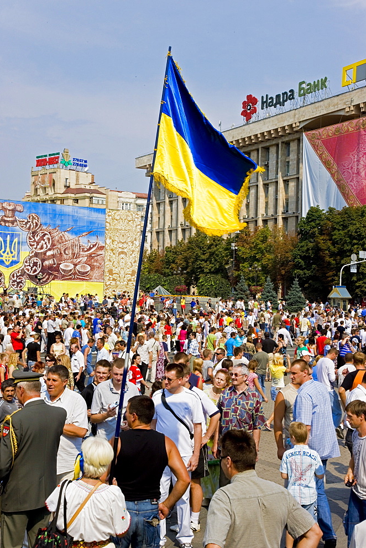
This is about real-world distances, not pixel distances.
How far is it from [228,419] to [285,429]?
1.98 feet

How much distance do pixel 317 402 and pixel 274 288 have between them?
2152 inches

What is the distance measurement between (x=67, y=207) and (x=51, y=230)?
2.59 metres

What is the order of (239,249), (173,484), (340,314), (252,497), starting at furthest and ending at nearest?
1. (239,249)
2. (340,314)
3. (173,484)
4. (252,497)

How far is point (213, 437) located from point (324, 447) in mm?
1295

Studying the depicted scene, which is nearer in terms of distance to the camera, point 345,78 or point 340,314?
point 340,314

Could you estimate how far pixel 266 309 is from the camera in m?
34.5

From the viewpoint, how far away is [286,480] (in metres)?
5.04

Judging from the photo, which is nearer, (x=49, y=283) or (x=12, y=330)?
(x=12, y=330)

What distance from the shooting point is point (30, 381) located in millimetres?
4865

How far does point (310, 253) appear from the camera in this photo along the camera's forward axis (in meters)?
53.1

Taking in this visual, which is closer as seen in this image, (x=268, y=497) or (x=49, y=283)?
(x=268, y=497)

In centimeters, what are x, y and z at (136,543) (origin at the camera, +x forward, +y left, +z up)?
(395, 30, -174)

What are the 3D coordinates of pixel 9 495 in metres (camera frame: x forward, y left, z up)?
(4.53, 1.29, -1.64)

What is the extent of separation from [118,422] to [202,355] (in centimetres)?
712

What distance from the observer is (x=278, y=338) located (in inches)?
696

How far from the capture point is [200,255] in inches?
2680

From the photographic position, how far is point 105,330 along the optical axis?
1671 cm

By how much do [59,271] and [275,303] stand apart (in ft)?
62.5

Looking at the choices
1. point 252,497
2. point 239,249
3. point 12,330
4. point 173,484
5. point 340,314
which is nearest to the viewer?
point 252,497

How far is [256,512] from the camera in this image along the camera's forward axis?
10.1 feet

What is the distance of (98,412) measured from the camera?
6138mm

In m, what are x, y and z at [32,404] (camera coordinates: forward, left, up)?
(4.62, 1.13, -0.99)
